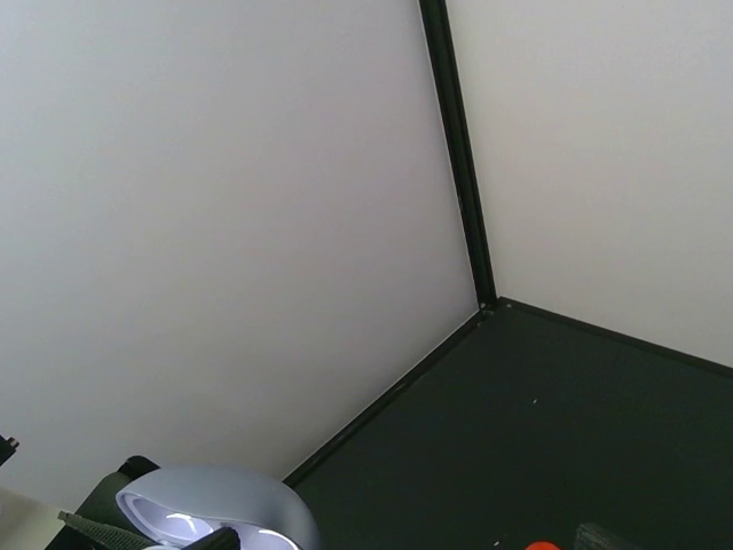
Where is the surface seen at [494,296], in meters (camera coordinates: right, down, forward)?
(0.265, 0.044, 1.013)

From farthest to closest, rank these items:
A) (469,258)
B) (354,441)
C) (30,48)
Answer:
1. (469,258)
2. (354,441)
3. (30,48)

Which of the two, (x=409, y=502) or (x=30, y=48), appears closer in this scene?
(x=30, y=48)

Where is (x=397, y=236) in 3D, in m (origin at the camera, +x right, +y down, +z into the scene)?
(0.056, -0.065, 0.851)

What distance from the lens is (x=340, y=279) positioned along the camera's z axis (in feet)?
2.596

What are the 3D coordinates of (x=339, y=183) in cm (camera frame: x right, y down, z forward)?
(-3.9, -13.6, 75.0)

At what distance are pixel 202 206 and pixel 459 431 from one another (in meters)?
0.473

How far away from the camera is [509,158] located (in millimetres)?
814

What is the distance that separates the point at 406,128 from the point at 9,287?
0.571m

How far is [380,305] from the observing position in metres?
0.861

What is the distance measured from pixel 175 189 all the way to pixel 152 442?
1.076ft

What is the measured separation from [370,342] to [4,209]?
544mm

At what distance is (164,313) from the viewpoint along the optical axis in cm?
62.7

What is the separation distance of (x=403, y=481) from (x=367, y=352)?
246 mm

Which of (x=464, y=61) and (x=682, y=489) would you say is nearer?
(x=682, y=489)

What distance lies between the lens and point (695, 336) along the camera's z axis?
27.87 inches

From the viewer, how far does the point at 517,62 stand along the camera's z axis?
712 millimetres

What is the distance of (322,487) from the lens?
2.324ft

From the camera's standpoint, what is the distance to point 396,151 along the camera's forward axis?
2.642 feet

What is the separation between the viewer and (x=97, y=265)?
1.863ft

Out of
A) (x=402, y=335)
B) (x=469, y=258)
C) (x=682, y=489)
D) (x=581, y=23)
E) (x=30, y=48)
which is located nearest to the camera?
(x=30, y=48)

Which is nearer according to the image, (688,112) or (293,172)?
(688,112)

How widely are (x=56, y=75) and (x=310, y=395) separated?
1.781ft
